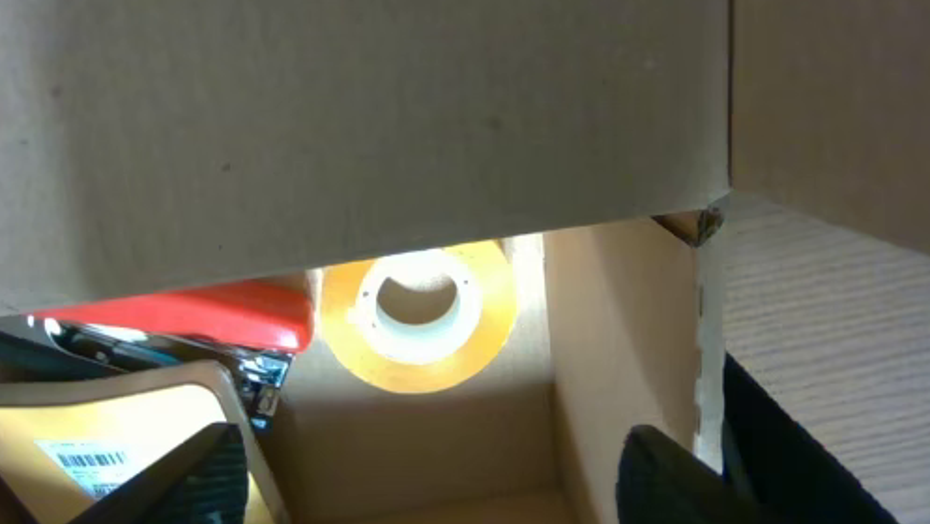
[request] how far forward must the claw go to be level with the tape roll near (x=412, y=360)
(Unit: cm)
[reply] 7.4 cm
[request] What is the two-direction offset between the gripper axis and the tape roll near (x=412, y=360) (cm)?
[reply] left 0.4 cm; down 3.8 cm
